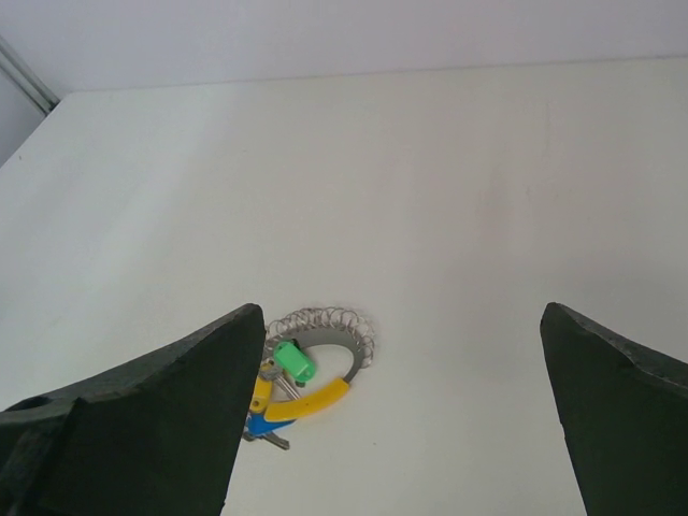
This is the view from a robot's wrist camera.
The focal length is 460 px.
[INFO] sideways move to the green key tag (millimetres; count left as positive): 109
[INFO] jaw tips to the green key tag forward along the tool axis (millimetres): 128
